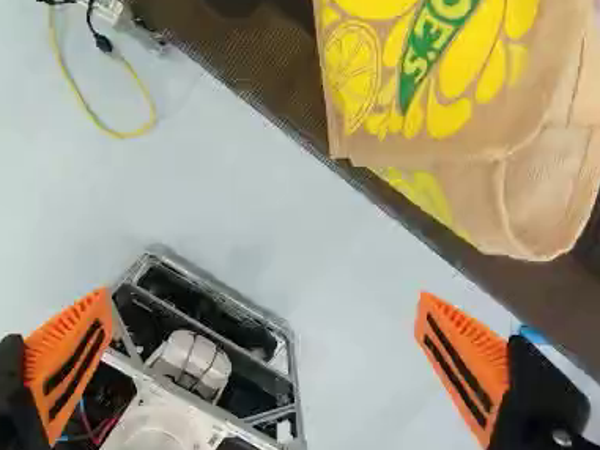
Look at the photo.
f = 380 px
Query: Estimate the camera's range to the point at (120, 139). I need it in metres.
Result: Roughly 1.11 metres.
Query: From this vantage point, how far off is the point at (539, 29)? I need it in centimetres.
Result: Roughly 25 centimetres.
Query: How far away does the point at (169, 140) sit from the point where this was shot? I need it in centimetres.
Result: Roughly 112 centimetres.
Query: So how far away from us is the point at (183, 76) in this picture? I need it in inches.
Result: Roughly 42 inches.
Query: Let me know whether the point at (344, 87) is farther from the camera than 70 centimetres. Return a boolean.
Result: False
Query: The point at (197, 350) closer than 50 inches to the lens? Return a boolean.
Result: True
